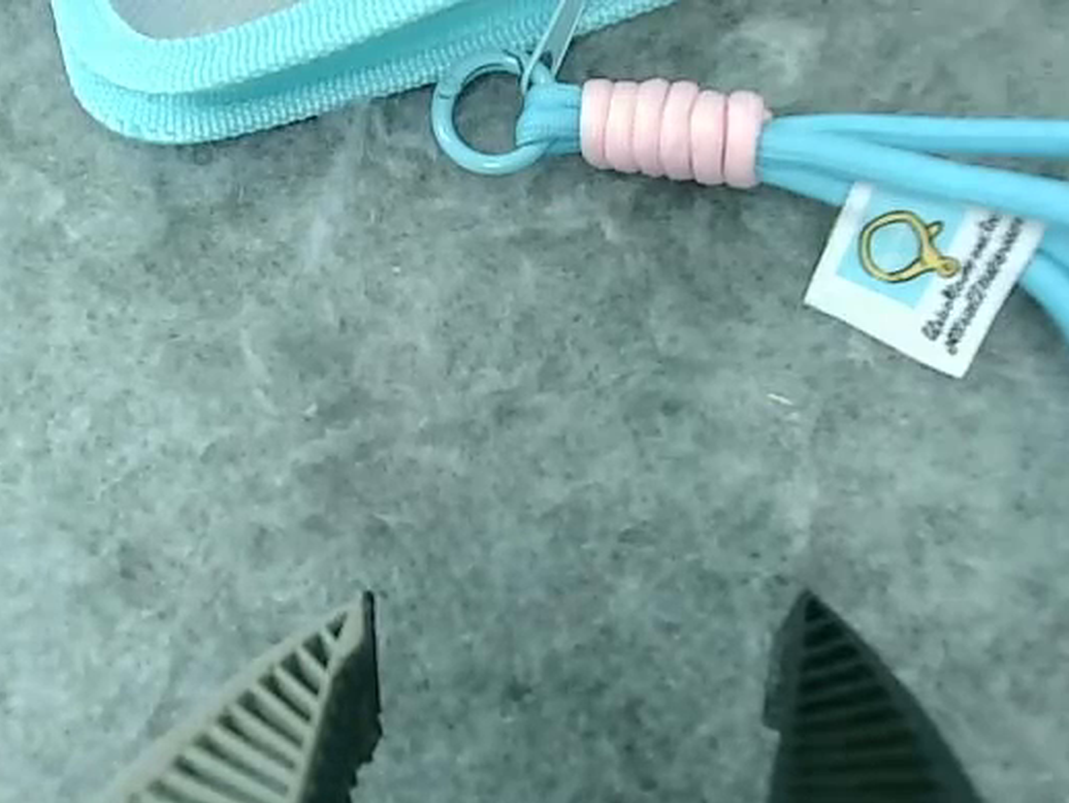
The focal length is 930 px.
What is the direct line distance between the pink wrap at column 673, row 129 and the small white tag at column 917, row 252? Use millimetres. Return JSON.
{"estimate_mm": 43}
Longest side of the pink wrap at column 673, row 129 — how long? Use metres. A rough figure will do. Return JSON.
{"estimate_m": 0.03}
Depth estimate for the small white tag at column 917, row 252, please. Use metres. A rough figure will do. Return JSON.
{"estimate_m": 0.15}
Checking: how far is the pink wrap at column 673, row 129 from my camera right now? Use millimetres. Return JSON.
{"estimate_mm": 147}
